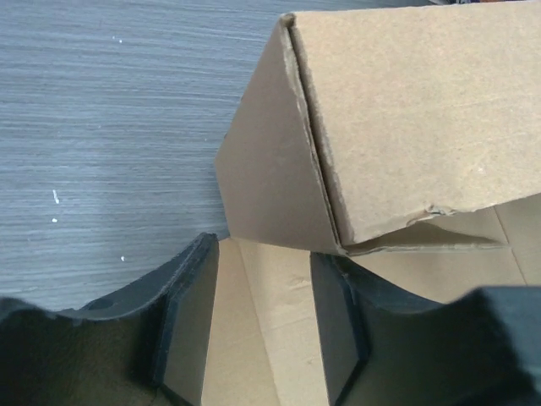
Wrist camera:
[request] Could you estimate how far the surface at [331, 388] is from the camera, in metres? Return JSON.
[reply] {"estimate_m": 0.105}
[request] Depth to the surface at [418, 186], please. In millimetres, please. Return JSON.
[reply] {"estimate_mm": 95}
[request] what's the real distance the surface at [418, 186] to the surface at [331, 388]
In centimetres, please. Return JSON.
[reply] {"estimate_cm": 6.8}
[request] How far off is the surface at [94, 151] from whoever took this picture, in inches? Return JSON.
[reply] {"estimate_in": 10.0}
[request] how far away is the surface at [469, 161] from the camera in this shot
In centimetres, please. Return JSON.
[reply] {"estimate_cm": 9.8}
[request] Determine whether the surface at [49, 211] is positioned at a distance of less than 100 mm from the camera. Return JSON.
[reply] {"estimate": false}
